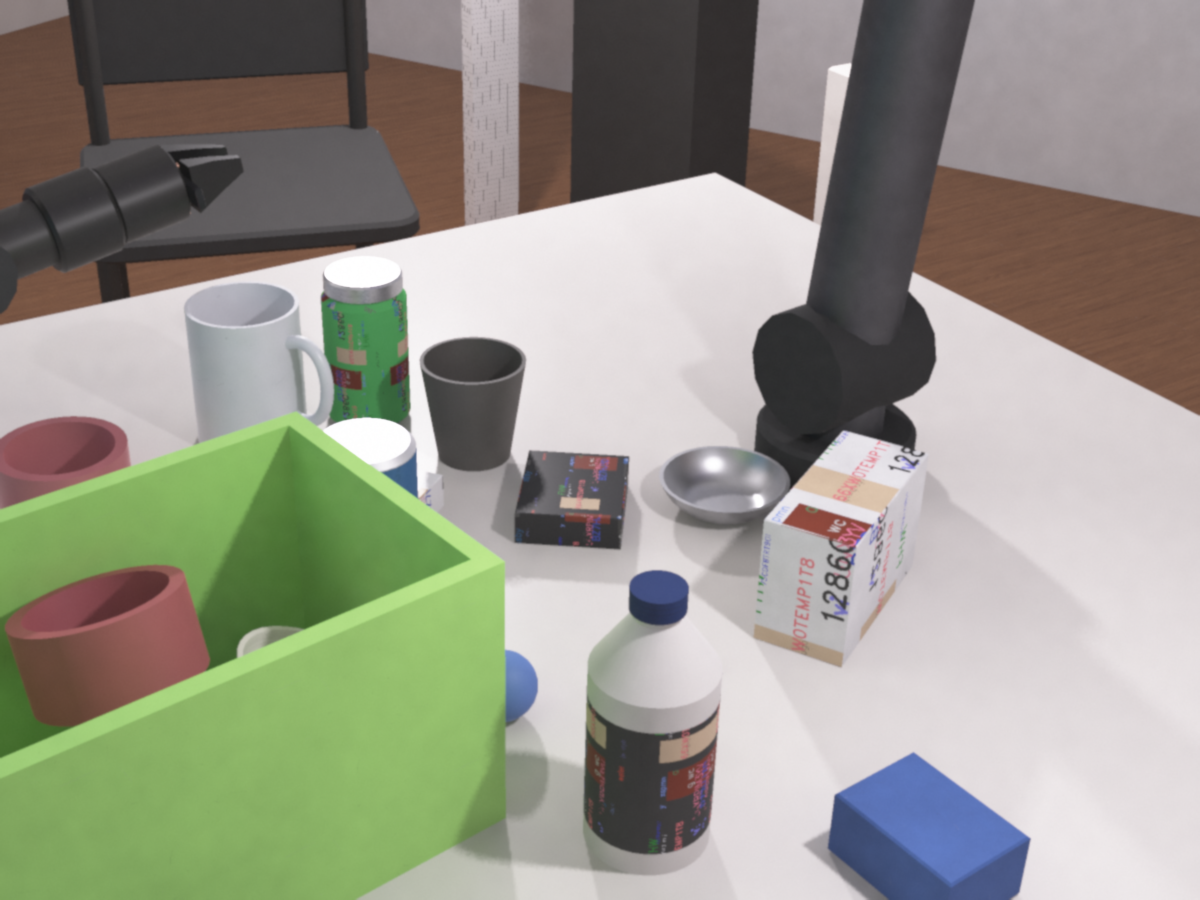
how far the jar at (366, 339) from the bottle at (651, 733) 20.2 in
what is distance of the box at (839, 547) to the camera 38.6 in
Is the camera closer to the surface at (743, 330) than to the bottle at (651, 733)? nope
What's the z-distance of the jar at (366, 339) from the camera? 48.2 in
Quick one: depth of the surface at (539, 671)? 39.7 in
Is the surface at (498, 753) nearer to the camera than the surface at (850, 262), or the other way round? the surface at (498, 753)
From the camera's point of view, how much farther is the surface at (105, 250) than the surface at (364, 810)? 16.2 in
